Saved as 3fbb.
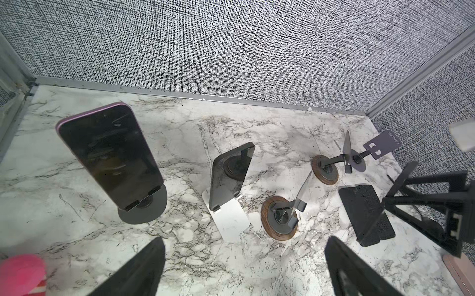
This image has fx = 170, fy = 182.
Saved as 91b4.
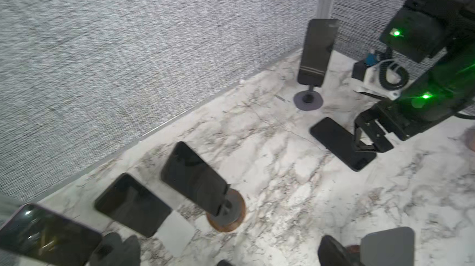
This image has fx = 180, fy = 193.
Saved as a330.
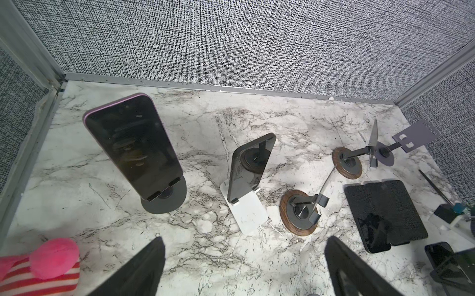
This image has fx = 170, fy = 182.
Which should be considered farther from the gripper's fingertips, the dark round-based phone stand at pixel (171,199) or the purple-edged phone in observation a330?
the dark round-based phone stand
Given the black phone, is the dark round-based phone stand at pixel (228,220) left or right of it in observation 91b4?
right
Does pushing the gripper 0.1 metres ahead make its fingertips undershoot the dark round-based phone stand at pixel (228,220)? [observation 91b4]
yes
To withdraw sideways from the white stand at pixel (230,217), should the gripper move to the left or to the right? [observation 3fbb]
right
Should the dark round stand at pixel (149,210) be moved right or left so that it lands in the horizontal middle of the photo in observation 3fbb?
right
